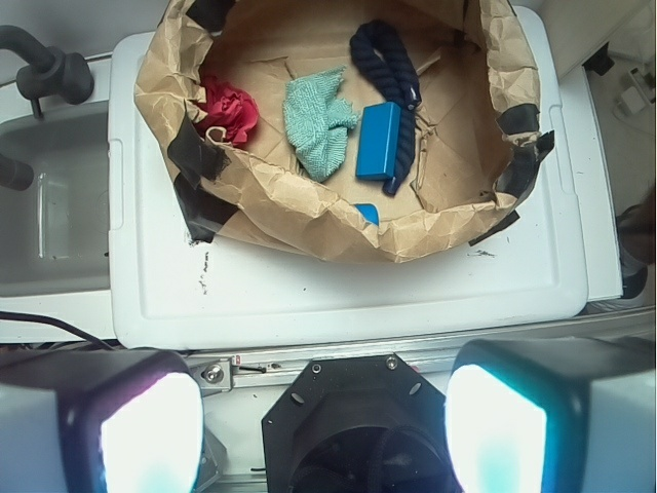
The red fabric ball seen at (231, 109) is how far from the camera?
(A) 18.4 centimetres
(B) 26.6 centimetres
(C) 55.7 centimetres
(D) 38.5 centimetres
(B)
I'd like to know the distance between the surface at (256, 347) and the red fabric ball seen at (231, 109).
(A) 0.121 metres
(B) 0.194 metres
(B)
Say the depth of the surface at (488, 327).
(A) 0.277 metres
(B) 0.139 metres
(A)
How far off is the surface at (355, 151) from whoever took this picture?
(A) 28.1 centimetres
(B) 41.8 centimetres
(A)
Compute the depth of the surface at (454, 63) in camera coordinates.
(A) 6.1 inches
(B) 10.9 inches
(B)
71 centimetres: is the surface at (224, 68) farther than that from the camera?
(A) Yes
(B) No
(B)
